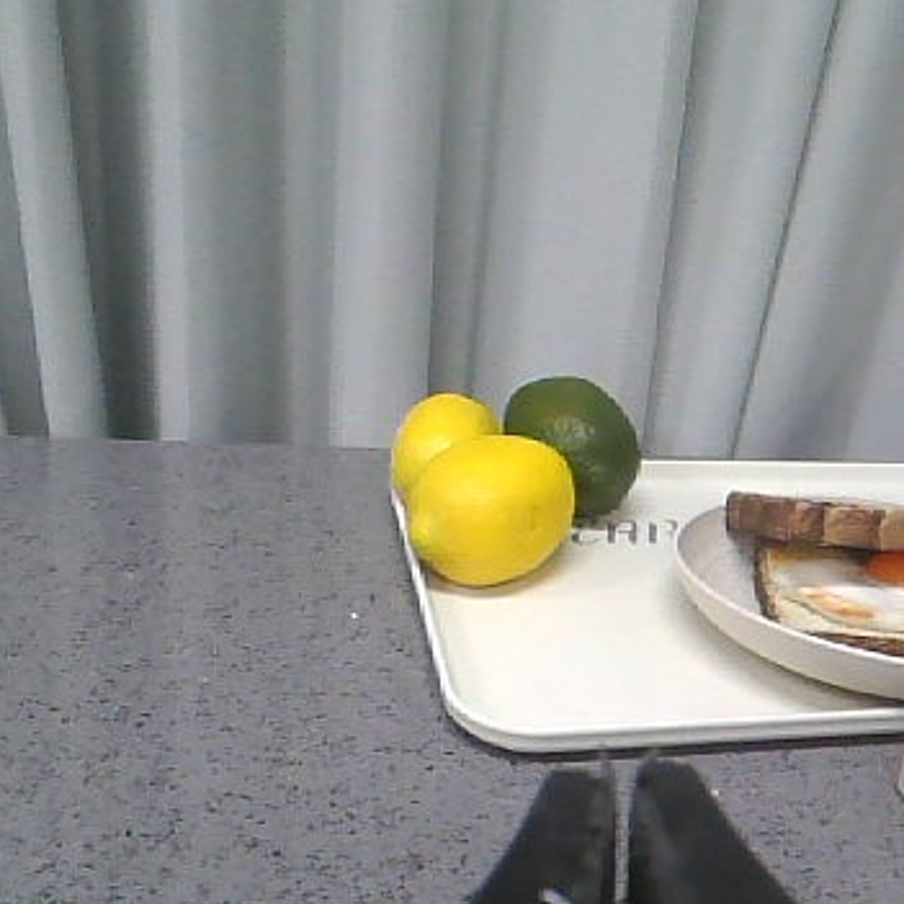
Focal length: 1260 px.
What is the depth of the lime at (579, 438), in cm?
63.4
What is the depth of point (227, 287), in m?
0.68
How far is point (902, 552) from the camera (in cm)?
55.2
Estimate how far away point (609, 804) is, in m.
0.12
